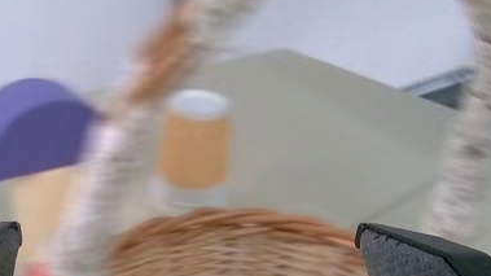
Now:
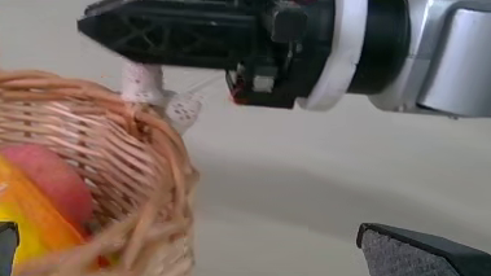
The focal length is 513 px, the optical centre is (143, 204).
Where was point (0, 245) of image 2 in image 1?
on the gripper
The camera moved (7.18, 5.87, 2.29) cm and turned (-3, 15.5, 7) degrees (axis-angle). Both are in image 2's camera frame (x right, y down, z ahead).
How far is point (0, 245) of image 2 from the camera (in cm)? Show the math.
Same point in image 1: it moves with the camera, so can't triangulate
Estimated depth ≈ 9.8 cm
